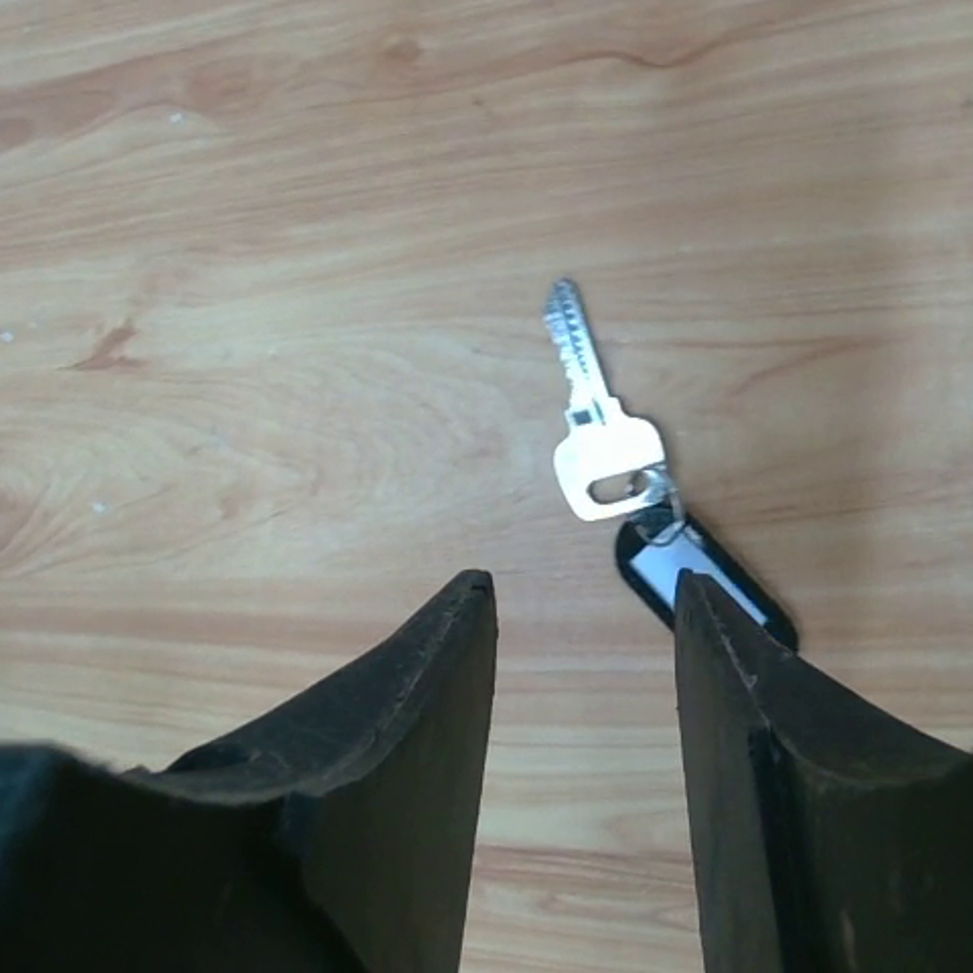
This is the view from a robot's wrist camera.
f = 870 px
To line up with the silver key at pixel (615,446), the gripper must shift right.
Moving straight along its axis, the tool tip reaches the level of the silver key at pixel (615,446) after 0.047m.
